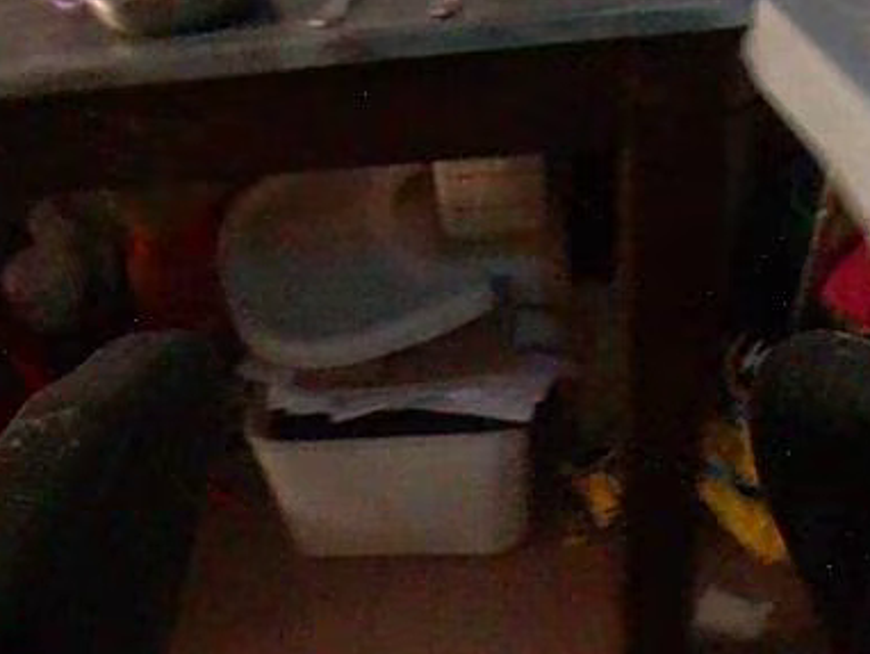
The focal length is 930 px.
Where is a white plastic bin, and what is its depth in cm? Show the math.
Position in the image: (404, 493)
Edges: (269, 483), (526, 496)
Size in pixels = √((526 − 269)² + (496 − 483)²) = 257 px
Real size ≈ 27.1 cm
Depth = focal length × real size ÷ size in pixels = 930 × 27.1 ÷ 257 = 98.1 cm
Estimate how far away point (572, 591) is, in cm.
97.6
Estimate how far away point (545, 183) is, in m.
1.052
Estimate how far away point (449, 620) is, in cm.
96.8
